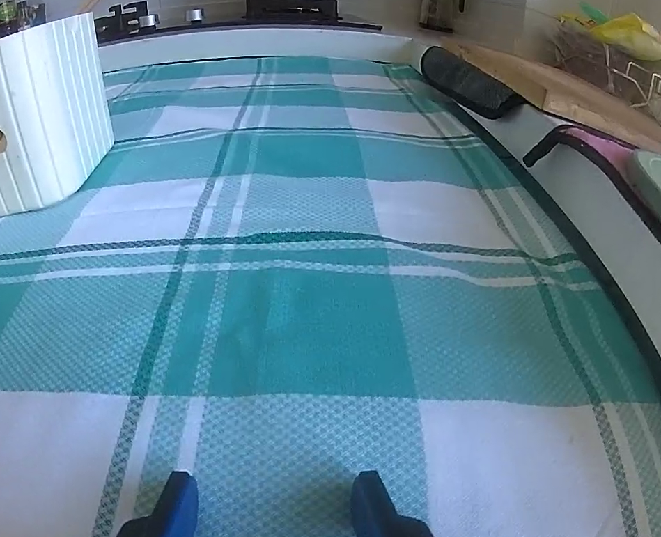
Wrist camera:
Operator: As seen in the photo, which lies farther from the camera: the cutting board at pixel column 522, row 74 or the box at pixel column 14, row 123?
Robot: the cutting board
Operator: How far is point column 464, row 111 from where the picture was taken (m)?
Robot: about 0.423 meters
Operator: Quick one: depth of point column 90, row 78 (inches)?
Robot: about 10.5 inches
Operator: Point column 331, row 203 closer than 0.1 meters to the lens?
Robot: no
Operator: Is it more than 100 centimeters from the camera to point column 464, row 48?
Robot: no
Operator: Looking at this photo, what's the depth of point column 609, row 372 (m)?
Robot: about 0.158 meters
